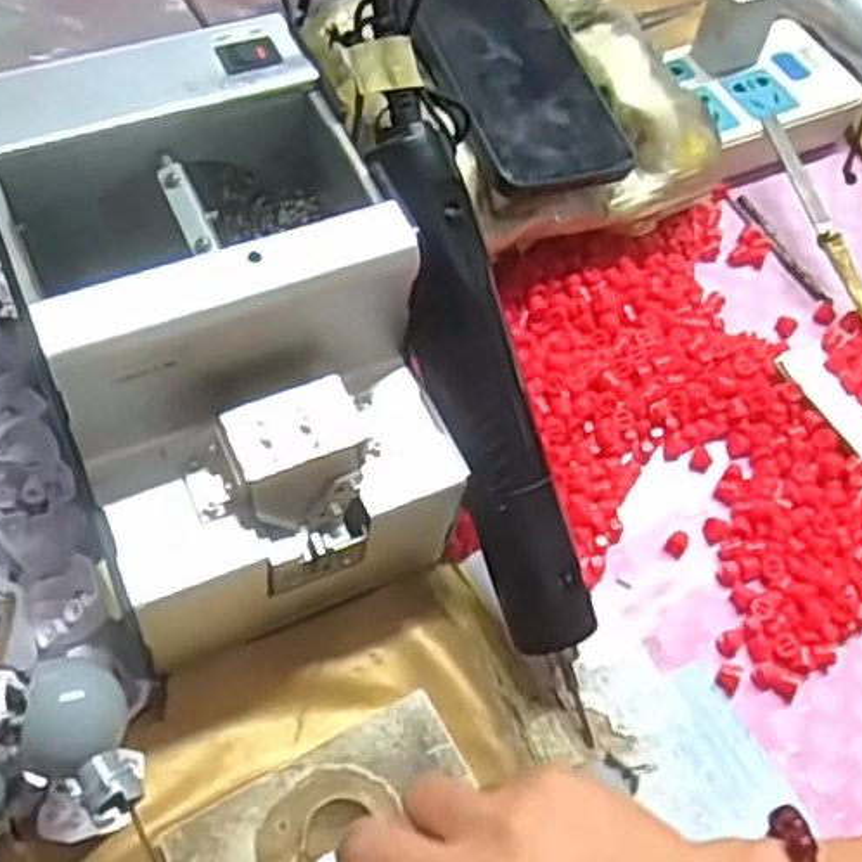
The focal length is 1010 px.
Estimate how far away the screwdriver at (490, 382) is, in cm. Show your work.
Edges: (407, 132), (581, 717)
Actual size parallel to the image plane ≈ 22.7 cm
Apparent size = √((581 - 407)² + (717 - 132)²) = 610 px
Distance from the camera = focal length × actual size / apparent size = 1010 × 22.7 / 610 = 37.6 cm
